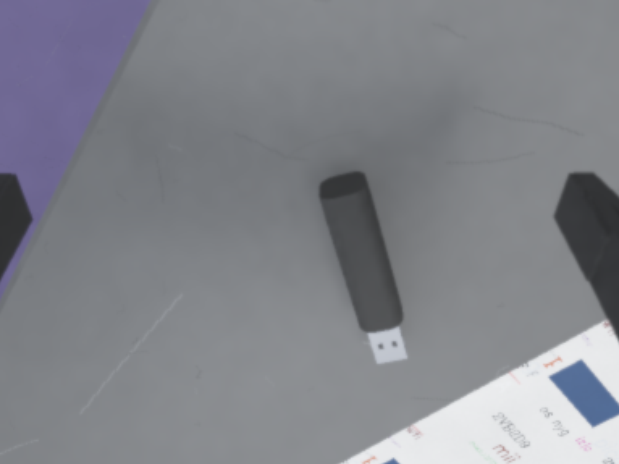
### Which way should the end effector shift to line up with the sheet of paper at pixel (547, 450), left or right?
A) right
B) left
A) right

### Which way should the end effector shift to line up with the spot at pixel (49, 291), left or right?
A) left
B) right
A) left

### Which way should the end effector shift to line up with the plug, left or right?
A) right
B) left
A) right

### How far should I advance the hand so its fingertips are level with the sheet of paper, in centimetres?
1.1cm.

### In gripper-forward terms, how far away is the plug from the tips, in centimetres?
2.0cm.

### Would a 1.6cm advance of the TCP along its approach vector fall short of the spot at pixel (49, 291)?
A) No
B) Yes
B) Yes

